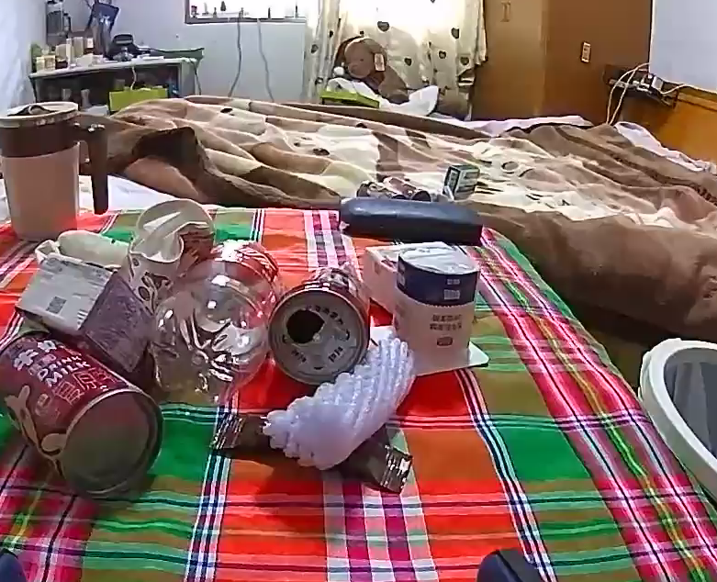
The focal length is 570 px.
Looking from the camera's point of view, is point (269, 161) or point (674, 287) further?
point (269, 161)

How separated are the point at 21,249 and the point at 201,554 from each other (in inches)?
16.75

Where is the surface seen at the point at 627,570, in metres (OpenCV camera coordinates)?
(0.121, 0.111, 0.201)

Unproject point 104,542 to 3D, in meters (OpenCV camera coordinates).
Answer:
(-0.096, 0.095, 0.184)

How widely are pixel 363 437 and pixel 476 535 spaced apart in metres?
0.06

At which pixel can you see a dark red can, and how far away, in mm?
(76, 411), 192 mm

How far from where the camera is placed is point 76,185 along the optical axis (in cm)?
52.3

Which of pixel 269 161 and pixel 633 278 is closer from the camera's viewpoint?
pixel 633 278

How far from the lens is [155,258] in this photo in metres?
0.28

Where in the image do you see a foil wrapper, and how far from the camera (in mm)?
[389,468], 246 mm

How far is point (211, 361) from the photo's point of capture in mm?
264

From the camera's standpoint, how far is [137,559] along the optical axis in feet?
0.59

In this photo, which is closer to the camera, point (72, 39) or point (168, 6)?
point (72, 39)

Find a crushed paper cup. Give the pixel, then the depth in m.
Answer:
(168, 247), 0.288 m

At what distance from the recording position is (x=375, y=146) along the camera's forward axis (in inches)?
52.87

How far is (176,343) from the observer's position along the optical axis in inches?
10.40

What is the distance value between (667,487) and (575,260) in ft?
1.98

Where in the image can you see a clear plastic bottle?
(216,319)

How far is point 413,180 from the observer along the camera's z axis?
1.04m

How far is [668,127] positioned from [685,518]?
211.7cm

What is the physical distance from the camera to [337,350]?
10.72 inches

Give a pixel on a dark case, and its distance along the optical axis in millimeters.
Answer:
(412, 219), 561 millimeters
